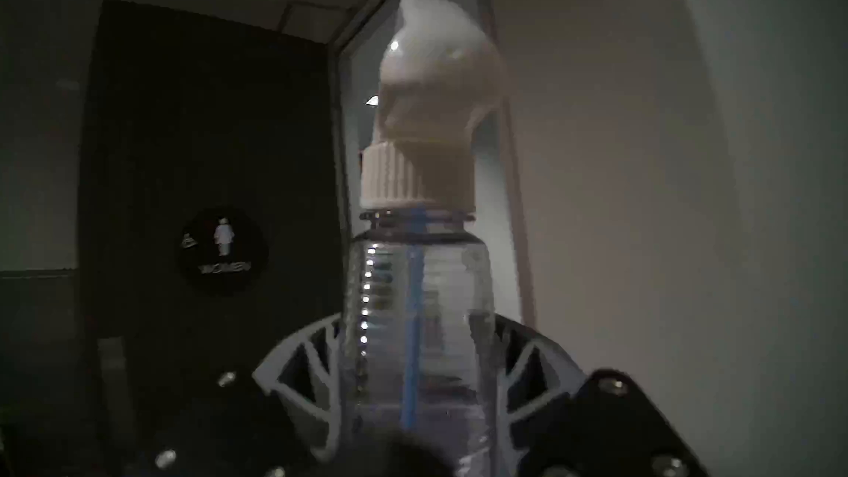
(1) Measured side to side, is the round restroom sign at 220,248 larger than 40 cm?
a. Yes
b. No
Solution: b
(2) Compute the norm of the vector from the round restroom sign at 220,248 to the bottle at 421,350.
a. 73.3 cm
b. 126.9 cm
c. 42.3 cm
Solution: b
